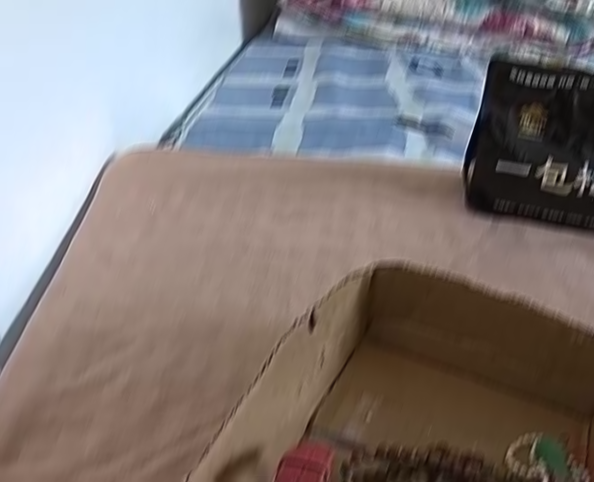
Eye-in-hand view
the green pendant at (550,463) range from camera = 245 mm
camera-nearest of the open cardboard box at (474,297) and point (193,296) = The open cardboard box at (474,297)
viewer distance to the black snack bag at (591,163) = 441 mm
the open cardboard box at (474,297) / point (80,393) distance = 240 mm
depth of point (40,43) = 391 mm
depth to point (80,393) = 311 mm
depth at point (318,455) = 218 mm
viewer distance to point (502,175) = 464 mm
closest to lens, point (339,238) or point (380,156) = Point (339,238)
